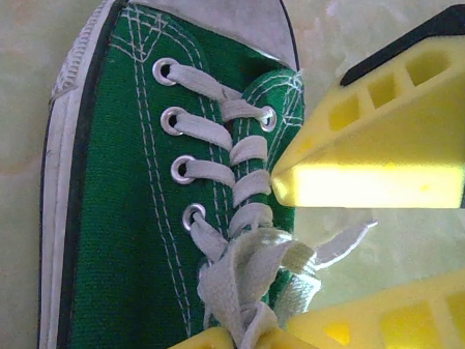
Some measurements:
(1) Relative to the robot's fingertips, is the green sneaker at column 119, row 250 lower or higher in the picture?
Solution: higher
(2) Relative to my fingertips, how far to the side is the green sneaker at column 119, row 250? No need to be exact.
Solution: 0.03 meters left
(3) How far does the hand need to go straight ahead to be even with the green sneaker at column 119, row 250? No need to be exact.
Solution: 0.02 meters
